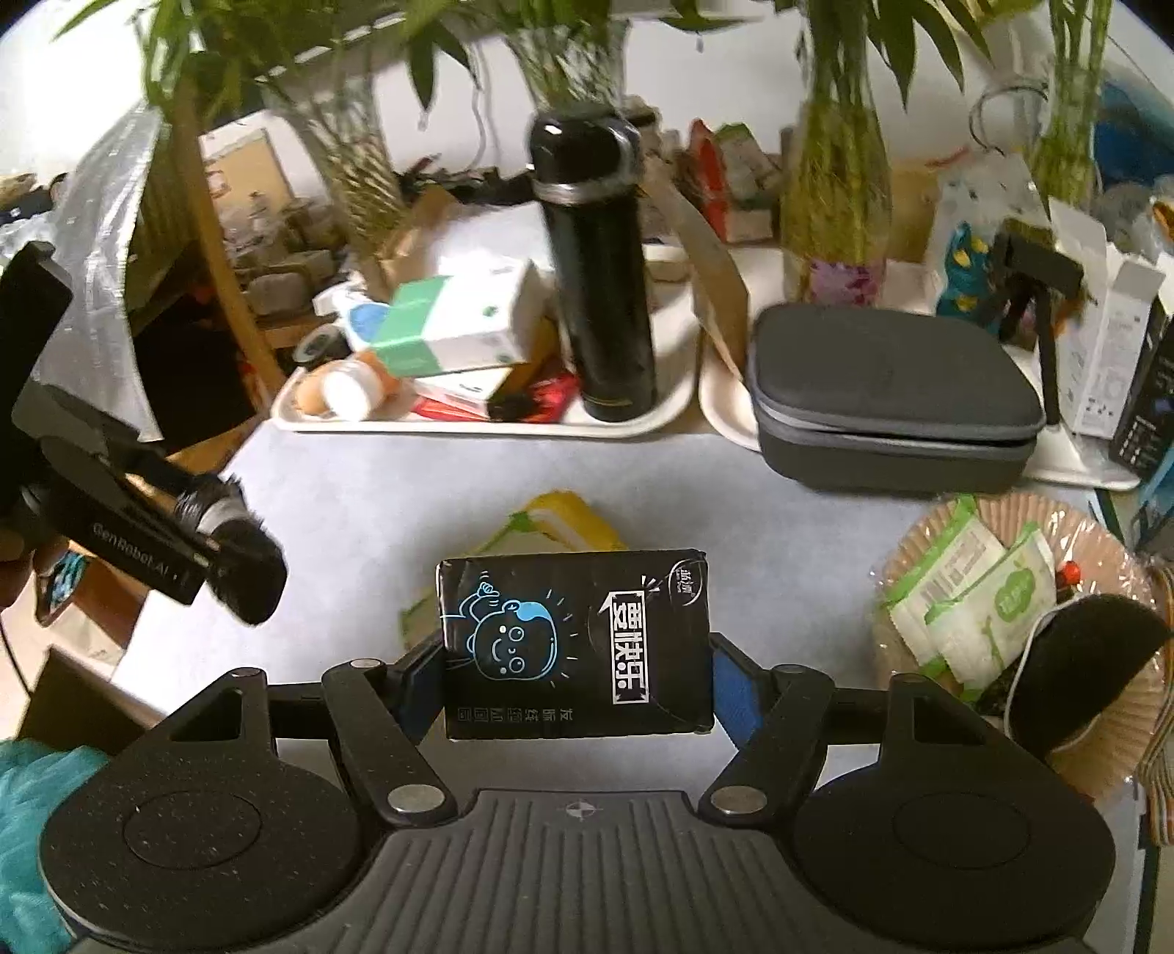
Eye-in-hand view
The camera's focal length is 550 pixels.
Roughly how far is the black flask at column 599, row 265 from the grey zip case at column 893, row 391 in the actual scene (centimetres)? Reply in plain English. Best guess: 20.2 cm.
Roughly how far is the black tissue pack at column 574, row 643 from the wipes pack at column 566, row 520 in the actual scene (centimetres)? Reply in plain English. Best guess: 21.7 cm.
Tell me how wide the black tissue pack at column 574, row 643 is. In centimetres, please. Reply in plain English. That'd be about 4.4 cm.
Which is closer to the camera if you compare the black tissue pack at column 574, row 643 and the black flask? Reply in plain English. It looks like the black tissue pack is nearer.
Of the white tray and the grey zip case, which lies nearer to the camera? Reply in plain English. The grey zip case is nearer.
Depth of the wipes pack at column 566, row 520 from the viewer (centimetres)? Reply in plain English. About 33.9 cm.
